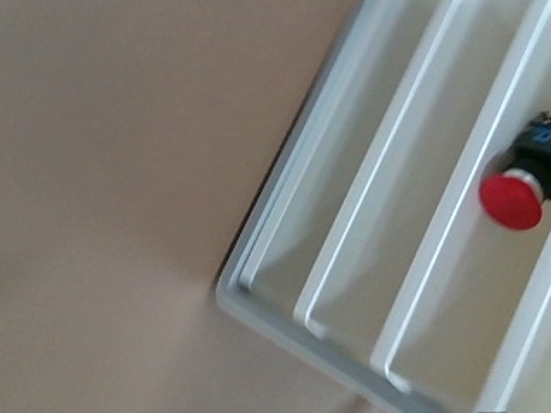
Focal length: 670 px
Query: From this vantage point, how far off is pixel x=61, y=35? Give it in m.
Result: 0.357 m
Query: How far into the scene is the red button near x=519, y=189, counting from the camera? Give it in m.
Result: 0.361 m
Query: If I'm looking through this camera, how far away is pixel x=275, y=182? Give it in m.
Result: 0.470 m
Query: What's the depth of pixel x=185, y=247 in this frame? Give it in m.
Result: 0.457 m
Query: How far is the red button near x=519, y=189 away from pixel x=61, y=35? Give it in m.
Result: 0.260 m
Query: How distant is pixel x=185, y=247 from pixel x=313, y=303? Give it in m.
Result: 0.099 m
